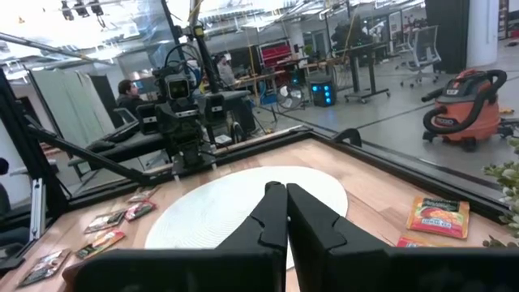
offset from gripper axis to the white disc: left 0.114 m, then down 0.245 m
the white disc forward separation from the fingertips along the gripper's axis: 0.338 m
